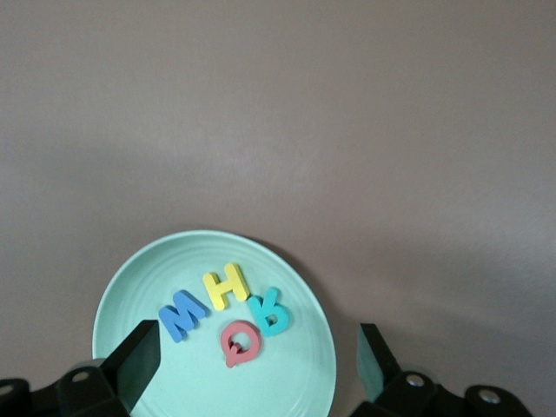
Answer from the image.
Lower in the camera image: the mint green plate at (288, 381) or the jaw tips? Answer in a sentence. In the camera image, the mint green plate at (288, 381) appears lower than the jaw tips.
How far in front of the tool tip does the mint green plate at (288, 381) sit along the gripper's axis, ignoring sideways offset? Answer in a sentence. The forward offset of the mint green plate at (288, 381) from the gripper's fingertips along the gripper's axis is 97 mm.
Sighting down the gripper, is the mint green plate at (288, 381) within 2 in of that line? No
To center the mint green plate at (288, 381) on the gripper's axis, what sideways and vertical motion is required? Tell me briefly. You'd move 17 mm right and 82 mm down.
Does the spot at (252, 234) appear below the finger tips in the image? No.
